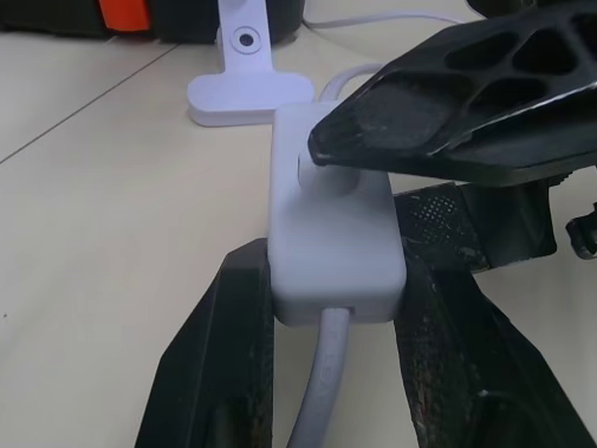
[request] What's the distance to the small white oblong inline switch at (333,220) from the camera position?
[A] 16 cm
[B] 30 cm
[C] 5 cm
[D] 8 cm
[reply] [D] 8 cm
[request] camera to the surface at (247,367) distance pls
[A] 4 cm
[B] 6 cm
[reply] [B] 6 cm
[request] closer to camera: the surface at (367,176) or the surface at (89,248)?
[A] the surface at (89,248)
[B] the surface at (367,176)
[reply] [B] the surface at (367,176)
